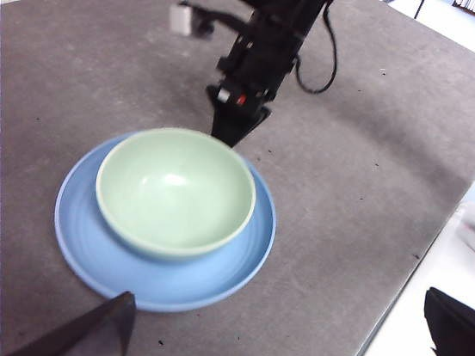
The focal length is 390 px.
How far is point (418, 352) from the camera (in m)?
0.420
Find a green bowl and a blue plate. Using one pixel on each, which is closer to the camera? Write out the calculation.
Green bowl: pixel (176, 193), depth: about 43.6 cm
Blue plate: pixel (163, 285), depth: about 38.6 cm
Compare the depths: 38.6 < 43.6
Closer: blue plate
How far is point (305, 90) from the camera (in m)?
0.679
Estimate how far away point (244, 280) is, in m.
0.399
